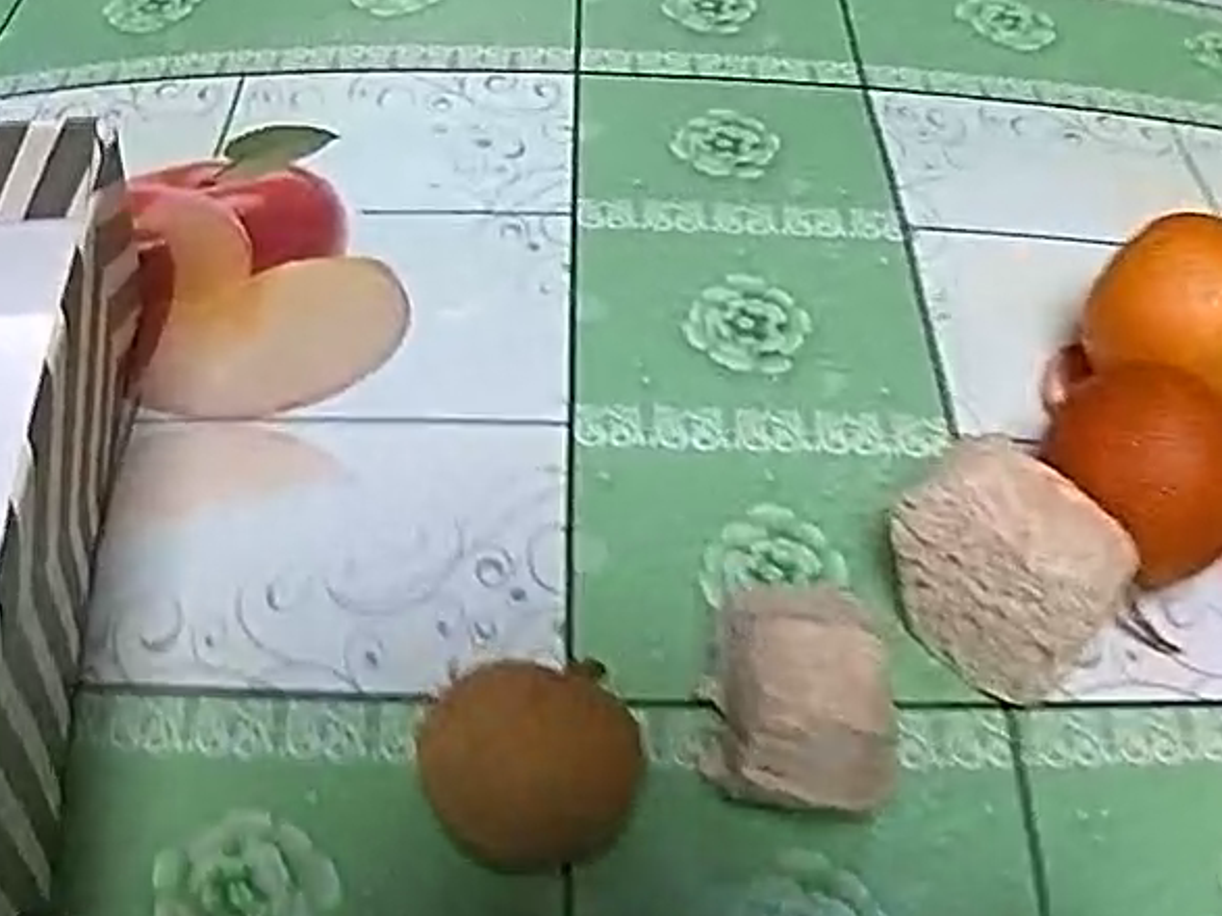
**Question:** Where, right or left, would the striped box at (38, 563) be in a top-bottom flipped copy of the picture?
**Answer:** left

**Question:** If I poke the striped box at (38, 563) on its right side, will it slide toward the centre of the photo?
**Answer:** no

